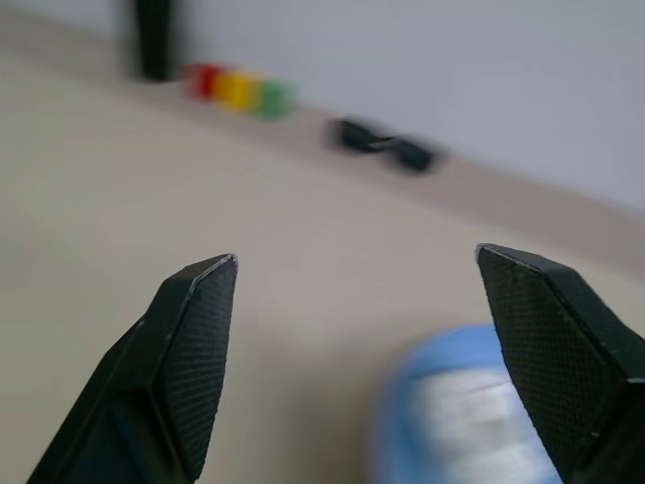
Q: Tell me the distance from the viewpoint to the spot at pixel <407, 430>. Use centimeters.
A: About 19.7 cm.
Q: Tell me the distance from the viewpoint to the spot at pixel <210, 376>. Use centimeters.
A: About 7.8 cm.
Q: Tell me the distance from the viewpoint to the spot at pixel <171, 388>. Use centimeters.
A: About 6.2 cm.
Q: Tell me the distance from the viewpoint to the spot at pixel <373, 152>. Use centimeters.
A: About 53.3 cm.
